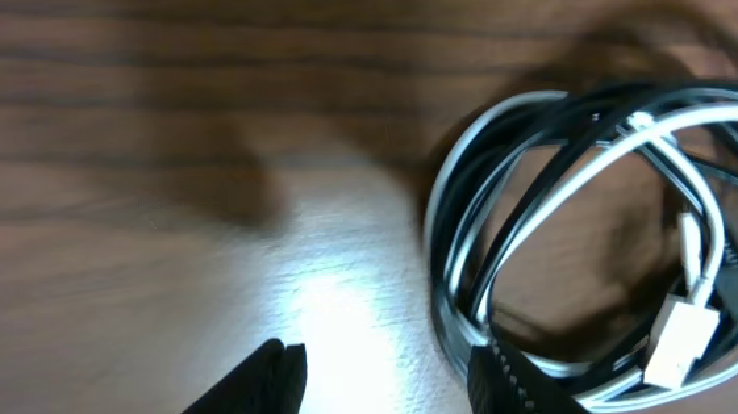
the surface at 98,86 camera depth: 4.1 inches
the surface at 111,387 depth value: 5.1 inches
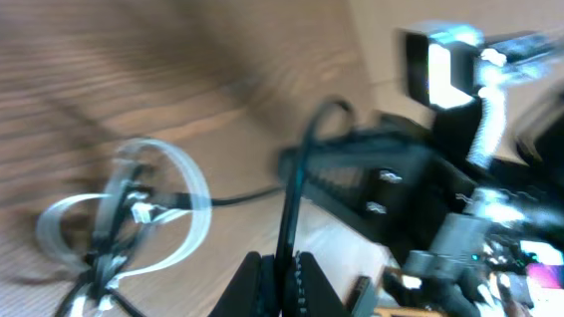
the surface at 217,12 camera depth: 16.9 inches
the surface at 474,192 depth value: 6.2 inches
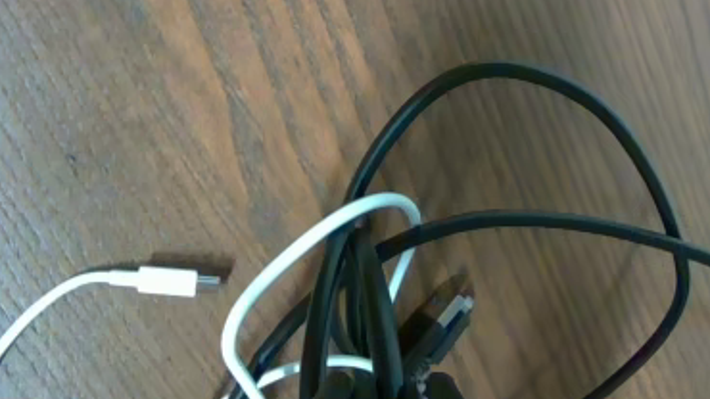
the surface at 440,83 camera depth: 8.7 inches
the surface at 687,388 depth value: 10.8 inches
